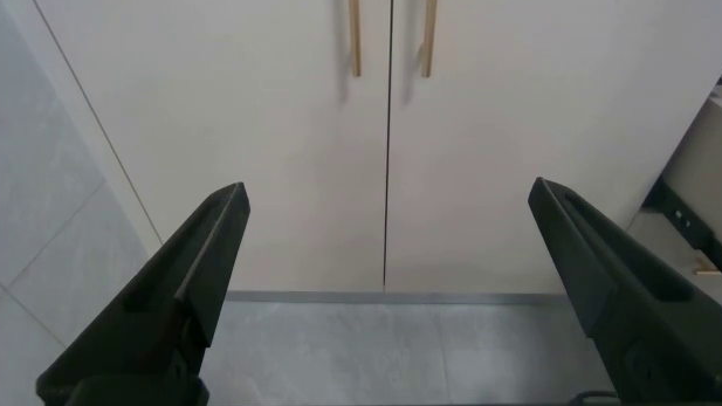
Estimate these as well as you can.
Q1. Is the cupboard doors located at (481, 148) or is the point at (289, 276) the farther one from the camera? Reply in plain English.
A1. That's the point at (289, 276).

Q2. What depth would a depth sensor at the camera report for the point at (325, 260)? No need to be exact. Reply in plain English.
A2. 0.70 m.

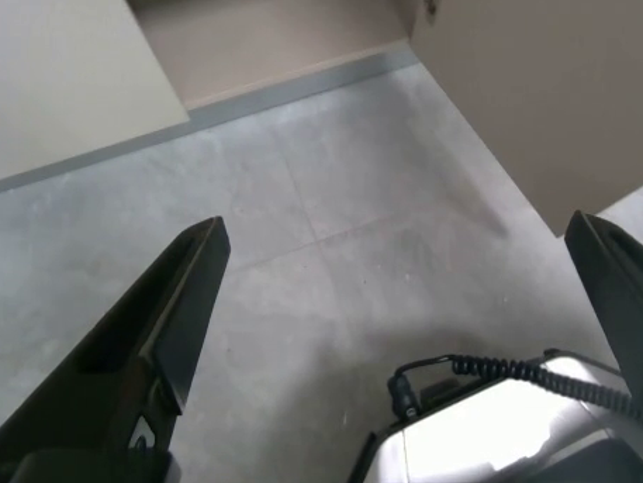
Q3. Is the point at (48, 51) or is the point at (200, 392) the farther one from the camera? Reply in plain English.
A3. That's the point at (200, 392).

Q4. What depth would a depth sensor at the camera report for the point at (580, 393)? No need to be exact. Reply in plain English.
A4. 0.46 m.

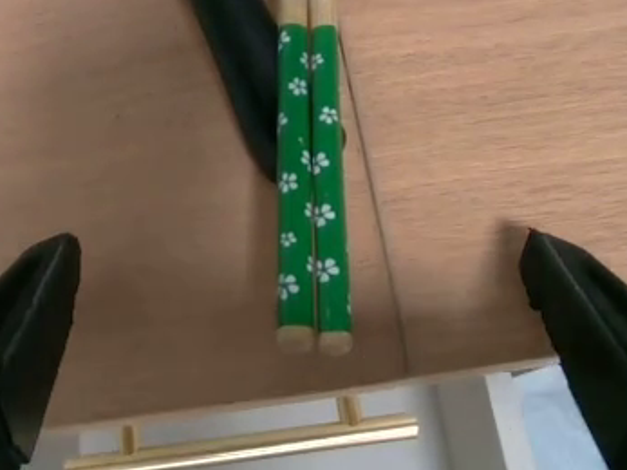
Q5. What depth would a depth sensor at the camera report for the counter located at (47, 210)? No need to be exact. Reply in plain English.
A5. 0.15 m.

